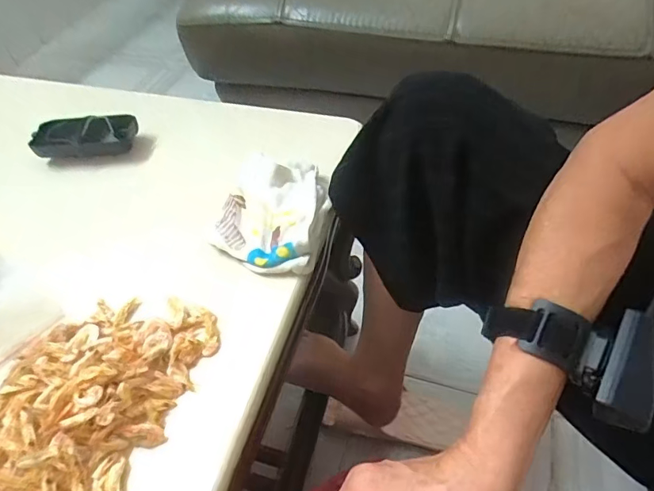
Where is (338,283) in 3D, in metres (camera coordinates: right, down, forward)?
(0.019, 0.061, 0.751)

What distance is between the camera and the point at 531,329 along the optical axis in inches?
11.87

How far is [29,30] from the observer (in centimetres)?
172.9

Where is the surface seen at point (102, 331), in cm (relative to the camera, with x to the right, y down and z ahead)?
(-17.4, 6.7, 36.3)

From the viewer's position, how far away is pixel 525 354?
29.7 centimetres

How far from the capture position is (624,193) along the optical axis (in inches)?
11.96

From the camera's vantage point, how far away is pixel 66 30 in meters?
1.754

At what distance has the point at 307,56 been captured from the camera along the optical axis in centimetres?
88.8

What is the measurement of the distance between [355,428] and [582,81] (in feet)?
2.283

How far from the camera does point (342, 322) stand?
30.39 inches

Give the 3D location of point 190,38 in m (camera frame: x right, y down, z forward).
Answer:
(-0.285, -0.433, 0.960)

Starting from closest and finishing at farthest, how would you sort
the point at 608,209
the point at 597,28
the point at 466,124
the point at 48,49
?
the point at 608,209 < the point at 466,124 < the point at 597,28 < the point at 48,49

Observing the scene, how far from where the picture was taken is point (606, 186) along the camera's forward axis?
1.005ft

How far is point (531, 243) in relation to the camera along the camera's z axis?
1.058 feet

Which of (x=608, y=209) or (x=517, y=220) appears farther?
(x=517, y=220)

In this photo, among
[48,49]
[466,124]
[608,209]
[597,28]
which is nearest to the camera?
[608,209]

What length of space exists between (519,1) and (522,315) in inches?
24.14

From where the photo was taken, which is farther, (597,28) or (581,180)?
(597,28)

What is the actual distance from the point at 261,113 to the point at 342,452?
0.530 meters

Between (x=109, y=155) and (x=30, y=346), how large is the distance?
0.228 meters

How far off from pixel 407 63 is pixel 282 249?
60.1 centimetres

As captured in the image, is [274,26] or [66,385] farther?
[274,26]

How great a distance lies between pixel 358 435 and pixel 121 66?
63.83 inches
